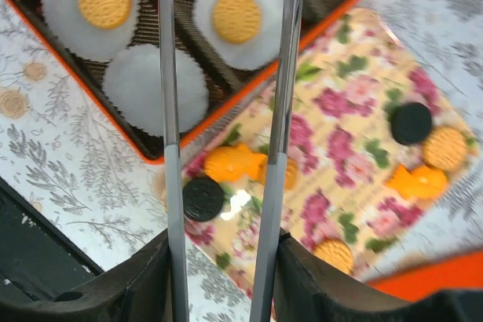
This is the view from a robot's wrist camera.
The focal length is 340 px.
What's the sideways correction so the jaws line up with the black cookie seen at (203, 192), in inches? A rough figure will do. left: 1 in
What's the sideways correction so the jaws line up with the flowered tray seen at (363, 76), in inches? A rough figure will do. right: 6 in
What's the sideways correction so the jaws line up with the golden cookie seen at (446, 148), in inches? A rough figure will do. right: 9 in
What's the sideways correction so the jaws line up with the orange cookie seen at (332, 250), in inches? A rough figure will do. right: 4 in
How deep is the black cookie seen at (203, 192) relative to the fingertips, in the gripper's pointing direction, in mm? 138 mm
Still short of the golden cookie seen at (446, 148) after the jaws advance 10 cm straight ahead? yep
